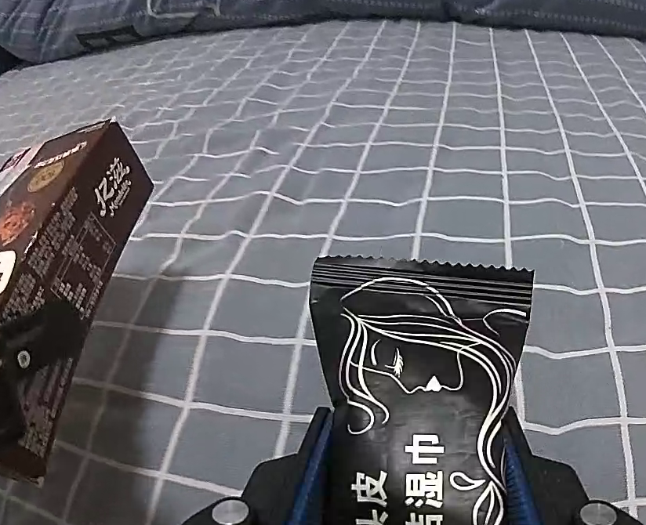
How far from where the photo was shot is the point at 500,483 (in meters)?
0.086

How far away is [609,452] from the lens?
0.512 ft

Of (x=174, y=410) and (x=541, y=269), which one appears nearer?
(x=174, y=410)

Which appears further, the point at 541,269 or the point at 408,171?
the point at 408,171

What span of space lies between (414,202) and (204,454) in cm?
18.8

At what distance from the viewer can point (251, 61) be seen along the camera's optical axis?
574 millimetres

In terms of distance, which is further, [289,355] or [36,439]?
[289,355]

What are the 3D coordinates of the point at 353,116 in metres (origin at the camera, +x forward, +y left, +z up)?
(0.403, -0.023, 0.126)

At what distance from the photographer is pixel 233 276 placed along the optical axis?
26.4 centimetres

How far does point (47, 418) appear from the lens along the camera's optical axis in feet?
0.480

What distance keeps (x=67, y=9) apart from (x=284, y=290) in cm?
87.2

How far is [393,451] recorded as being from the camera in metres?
0.095

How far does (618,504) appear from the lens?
14.0 centimetres

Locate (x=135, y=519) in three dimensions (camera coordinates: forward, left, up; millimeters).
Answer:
(171, 84, -102)

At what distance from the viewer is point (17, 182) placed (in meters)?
0.190

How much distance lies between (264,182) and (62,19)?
0.784 meters

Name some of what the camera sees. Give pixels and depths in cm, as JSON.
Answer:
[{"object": "bed", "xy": [564, 186], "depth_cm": 28.4}]

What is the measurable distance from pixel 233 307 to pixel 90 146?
10.9 cm
